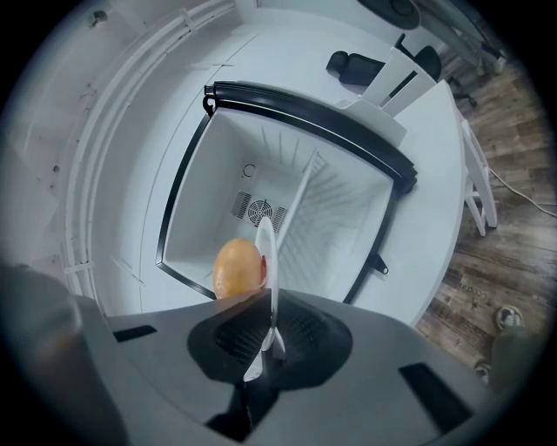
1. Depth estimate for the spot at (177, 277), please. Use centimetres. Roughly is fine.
Approx. 25 cm.
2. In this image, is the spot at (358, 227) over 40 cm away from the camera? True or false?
False.
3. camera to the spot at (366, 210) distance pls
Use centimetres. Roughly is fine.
Approx. 28 cm.
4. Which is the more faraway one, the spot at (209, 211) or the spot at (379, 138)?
The spot at (209, 211).
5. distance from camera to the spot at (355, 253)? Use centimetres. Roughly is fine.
Approx. 27 cm.
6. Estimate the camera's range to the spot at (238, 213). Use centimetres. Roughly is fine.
Approx. 45 cm.
